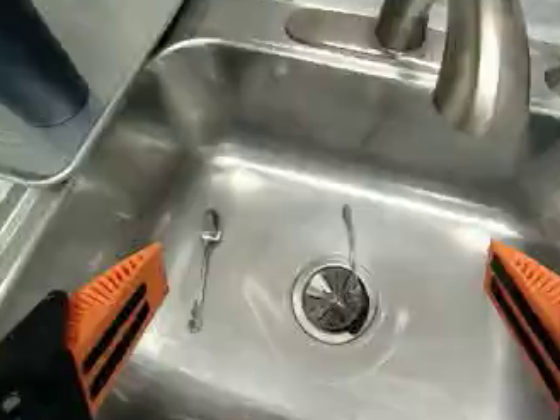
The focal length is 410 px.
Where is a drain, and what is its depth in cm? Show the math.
Position in the image: (331, 296)
Edge pixels: (302, 272), (362, 333)
Span in pixels = sqrt((362 - 302)^2 + (333 - 272)^2) = 86 px
Actual span: about 11.0 cm
Depth = focal length * actual span / span in pixels = 410 * 11.0 / 86 = 52.4 cm
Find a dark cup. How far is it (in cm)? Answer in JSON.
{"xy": [2, 28], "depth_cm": 30.9}
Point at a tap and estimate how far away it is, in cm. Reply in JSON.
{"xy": [482, 87], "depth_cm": 21.2}
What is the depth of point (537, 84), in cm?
45.0
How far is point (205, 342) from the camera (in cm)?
51.2
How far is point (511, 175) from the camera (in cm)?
51.9
